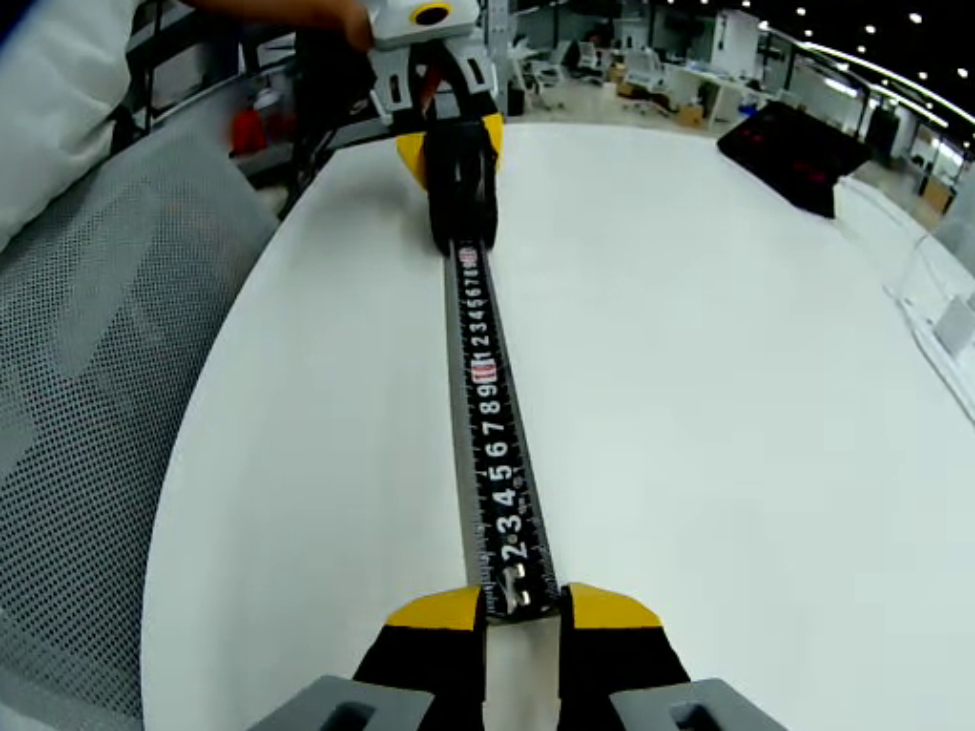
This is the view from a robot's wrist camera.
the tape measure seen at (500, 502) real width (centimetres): 2.7
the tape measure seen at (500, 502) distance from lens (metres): 0.137
